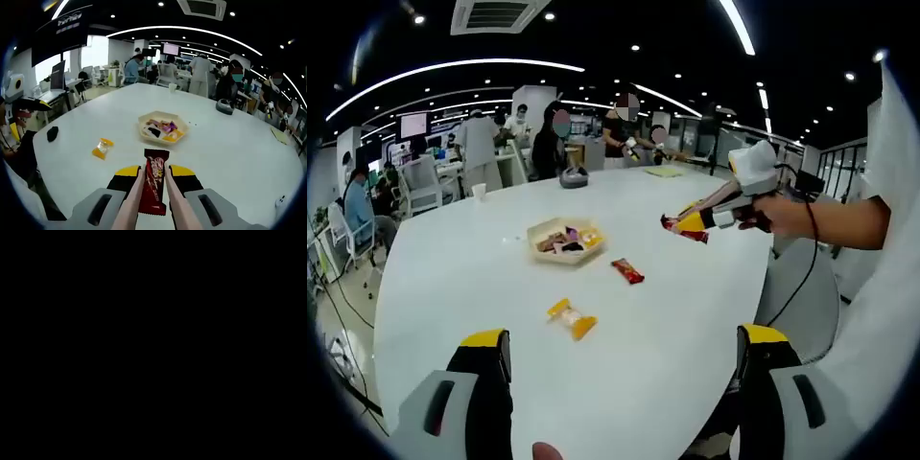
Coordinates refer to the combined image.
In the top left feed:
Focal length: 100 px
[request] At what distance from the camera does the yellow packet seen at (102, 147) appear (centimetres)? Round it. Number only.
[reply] 29
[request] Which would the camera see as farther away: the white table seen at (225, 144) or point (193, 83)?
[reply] point (193, 83)
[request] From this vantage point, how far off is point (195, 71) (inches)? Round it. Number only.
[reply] 77
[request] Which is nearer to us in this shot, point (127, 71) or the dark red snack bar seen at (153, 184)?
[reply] dark red snack bar seen at (153, 184)
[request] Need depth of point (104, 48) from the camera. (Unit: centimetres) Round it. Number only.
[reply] 383
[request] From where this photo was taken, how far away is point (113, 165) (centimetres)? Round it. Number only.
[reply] 26
